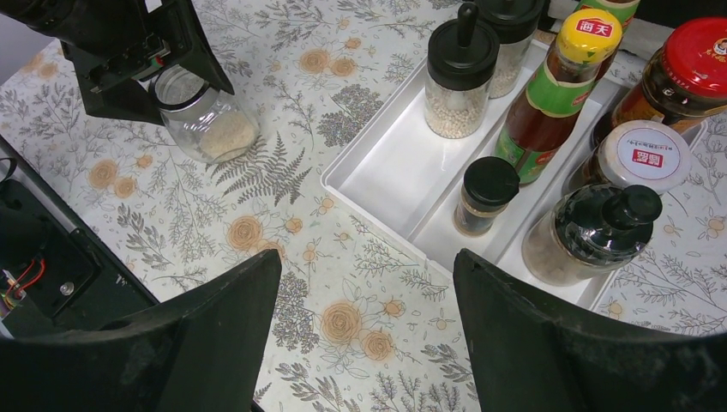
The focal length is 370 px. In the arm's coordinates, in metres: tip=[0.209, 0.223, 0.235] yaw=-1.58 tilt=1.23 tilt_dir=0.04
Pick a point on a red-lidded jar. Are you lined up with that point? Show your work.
Red-lidded jar: at (685, 73)
Spot straight below the gripper: (399, 309)
Gap right in the picture ≈ 0.216 m
Gap up in the picture ≈ 0.146 m
Picture right, in the arm's axes = (cos(yaw), sin(yaw)) = (cos(-1.58), sin(-1.58)) = (-0.009, -1.000)
Picture up, in the arm's axes = (-sin(yaw), cos(yaw)) = (1.000, -0.009)
Move = gap right · picture right + gap up · picture up = 0.216 · (-0.009, -1.000) + 0.146 · (1.000, -0.009) = (0.144, -0.217) m
Target = tip + move = (0.209, 0.223) + (0.144, -0.217) = (0.353, 0.006) m
Length of the move = √(0.144² + (-0.217)²) = 0.260 m
Lined up (within 0.02 m)? 0.260 ≥ 0.02, so no
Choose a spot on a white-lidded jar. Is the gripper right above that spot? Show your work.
White-lidded jar: at (639, 158)
Spot straight below the gripper: (399, 309)
Gap right in the picture ≈ 0.193 m
Gap up in the picture ≈ 0.101 m
Picture right, in the arm's axes = (cos(yaw), sin(yaw)) = (cos(-1.58), sin(-1.58)) = (-0.009, -1.000)
Picture up, in the arm's axes = (-sin(yaw), cos(yaw)) = (1.000, -0.009)
Move = gap right · picture right + gap up · picture up = 0.193 · (-0.009, -1.000) + 0.101 · (1.000, -0.009) = (0.099, -0.194) m
Target = tip + move = (0.209, 0.223) + (0.099, -0.194) = (0.308, 0.029) m
Length of the move = √(0.099² + (-0.194)²) = 0.218 m
Lined up (within 0.02 m)? 0.218 ≥ 0.02, so no
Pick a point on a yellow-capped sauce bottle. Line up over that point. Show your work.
Yellow-capped sauce bottle: at (555, 90)
Spot straight below the gripper: (399, 309)
Gap right in the picture ≈ 0.119 m
Gap up in the picture ≈ 0.128 m
Picture right, in the arm's axes = (cos(yaw), sin(yaw)) = (cos(-1.58), sin(-1.58)) = (-0.009, -1.000)
Picture up, in the arm's axes = (-sin(yaw), cos(yaw)) = (1.000, -0.009)
Move = gap right · picture right + gap up · picture up = 0.119 · (-0.009, -1.000) + 0.128 · (1.000, -0.009) = (0.127, -0.120) m
Target = tip + move = (0.209, 0.223) + (0.127, -0.120) = (0.336, 0.103) m
Length of the move = √(0.127² + (-0.120)²) = 0.175 m
Lined up before moving (within 0.02 m)? 0.175 ≥ 0.02, so no
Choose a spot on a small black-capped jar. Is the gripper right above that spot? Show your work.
Small black-capped jar: at (484, 195)
Spot straight below the gripper: (399, 309)
Gap right in the picture ≈ 0.073 m
Gap up in the picture ≈ 0.073 m
Picture right, in the arm's axes = (cos(yaw), sin(yaw)) = (cos(-1.58), sin(-1.58)) = (-0.009, -1.000)
Picture up, in the arm's axes = (-sin(yaw), cos(yaw)) = (1.000, -0.009)
Move = gap right · picture right + gap up · picture up = 0.073 · (-0.009, -1.000) + 0.073 · (1.000, -0.009) = (0.072, -0.074) m
Target = tip + move = (0.209, 0.223) + (0.072, -0.074) = (0.281, 0.149) m
Length of the move = √(0.072² + (-0.074)²) = 0.103 m
Lined up (within 0.02 m)? 0.103 ≥ 0.02, so no
